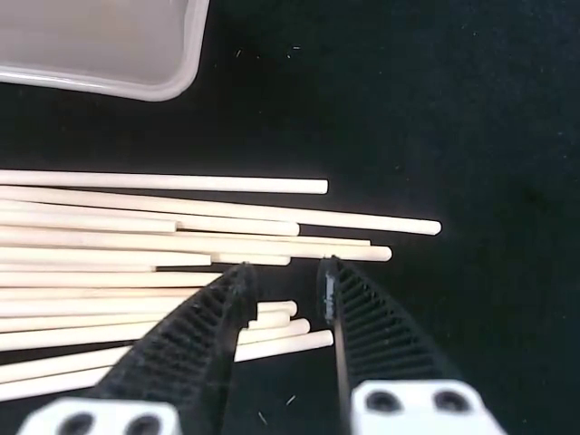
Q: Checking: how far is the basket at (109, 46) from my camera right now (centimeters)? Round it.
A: ~15cm
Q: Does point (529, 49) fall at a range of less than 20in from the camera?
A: Yes
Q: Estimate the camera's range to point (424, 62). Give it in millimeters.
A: ~187mm
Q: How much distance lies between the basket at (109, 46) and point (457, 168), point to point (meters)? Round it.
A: ~0.14m
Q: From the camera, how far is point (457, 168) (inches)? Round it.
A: ~7in
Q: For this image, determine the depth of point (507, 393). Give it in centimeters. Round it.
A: ~16cm
